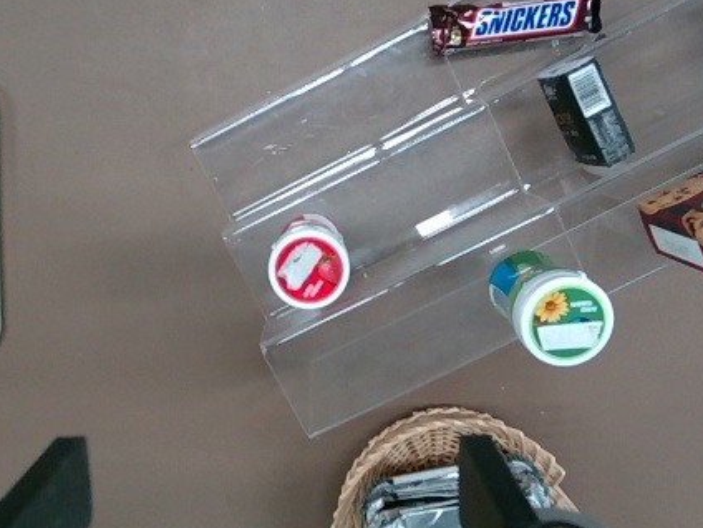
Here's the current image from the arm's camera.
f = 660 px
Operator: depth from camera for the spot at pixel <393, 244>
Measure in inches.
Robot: Roughly 23.0 in.
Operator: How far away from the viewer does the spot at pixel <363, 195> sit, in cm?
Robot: About 57.2 cm.
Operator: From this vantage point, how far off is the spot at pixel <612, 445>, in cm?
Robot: I'd say 64.1 cm.
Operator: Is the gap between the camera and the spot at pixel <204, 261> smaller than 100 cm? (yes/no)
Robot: Yes.
